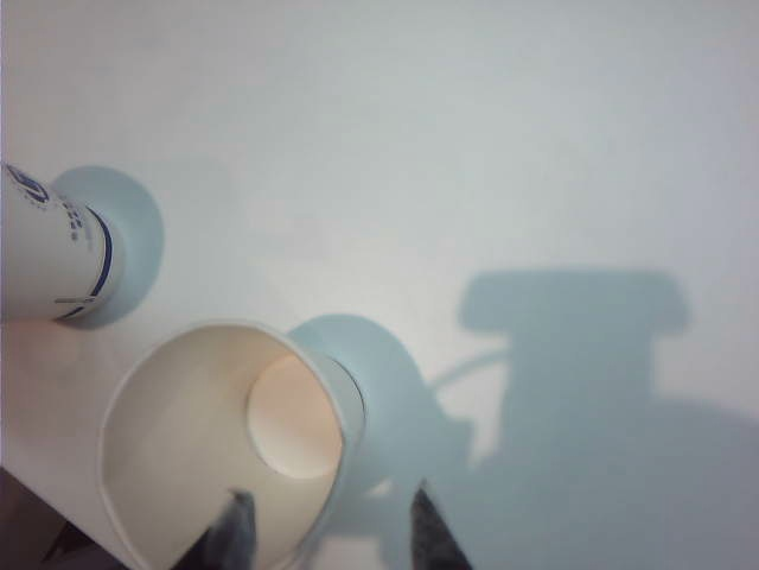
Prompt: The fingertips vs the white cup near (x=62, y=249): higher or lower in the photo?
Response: In the photo, the fingertips appear lower than the white cup near (x=62, y=249).

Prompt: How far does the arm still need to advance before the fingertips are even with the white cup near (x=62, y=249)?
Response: I'd say 11.5 centimeters.

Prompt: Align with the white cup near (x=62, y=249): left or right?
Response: Left.

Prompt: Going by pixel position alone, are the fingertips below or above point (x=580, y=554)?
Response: The fingertips appear above point (x=580, y=554) in the photo.

